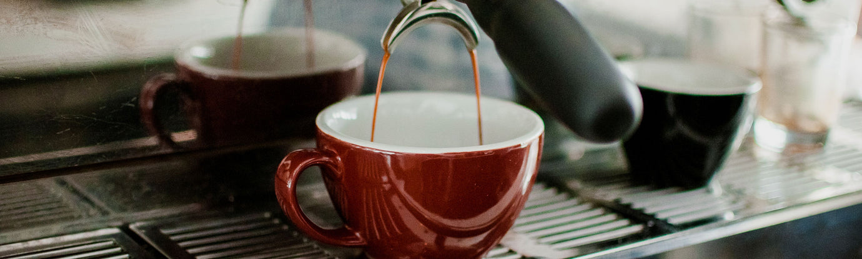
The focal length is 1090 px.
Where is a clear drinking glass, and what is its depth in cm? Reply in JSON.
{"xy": [801, 81], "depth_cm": 61.0}
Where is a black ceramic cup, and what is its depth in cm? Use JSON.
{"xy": [688, 119], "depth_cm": 53.4}
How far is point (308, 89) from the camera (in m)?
0.516
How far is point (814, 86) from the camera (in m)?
0.610
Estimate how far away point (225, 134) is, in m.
0.513
